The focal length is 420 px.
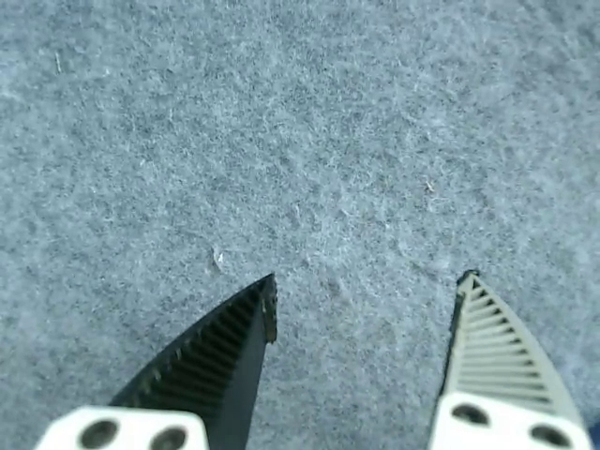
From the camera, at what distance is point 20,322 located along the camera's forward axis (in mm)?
160

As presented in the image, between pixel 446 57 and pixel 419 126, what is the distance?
2.6 cm

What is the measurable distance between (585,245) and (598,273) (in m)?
0.012

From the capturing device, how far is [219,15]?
0.503 feet

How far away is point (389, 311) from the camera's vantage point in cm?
16.2

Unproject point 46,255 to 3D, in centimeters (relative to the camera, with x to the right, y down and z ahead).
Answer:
(-9.5, 1.1, 15.9)

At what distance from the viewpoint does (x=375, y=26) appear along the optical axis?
6.10 inches

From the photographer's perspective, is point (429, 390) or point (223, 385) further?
point (429, 390)

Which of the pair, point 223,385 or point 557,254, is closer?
point 223,385

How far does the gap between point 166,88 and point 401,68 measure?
86mm

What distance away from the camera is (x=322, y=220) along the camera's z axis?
0.159 metres

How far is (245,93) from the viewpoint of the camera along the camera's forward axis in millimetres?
156

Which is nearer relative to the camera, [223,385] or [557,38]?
[223,385]

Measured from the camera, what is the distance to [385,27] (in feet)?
0.508

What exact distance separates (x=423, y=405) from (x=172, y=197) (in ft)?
0.412

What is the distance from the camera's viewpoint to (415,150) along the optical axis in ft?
0.519

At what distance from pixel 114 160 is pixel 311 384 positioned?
0.113 m

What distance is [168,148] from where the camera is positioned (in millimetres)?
157

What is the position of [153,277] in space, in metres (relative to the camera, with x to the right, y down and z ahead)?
(-0.056, 0.019, 0.161)

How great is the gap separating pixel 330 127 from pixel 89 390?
13.6cm

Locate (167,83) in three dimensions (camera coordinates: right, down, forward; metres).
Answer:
(-0.048, -0.052, 0.155)
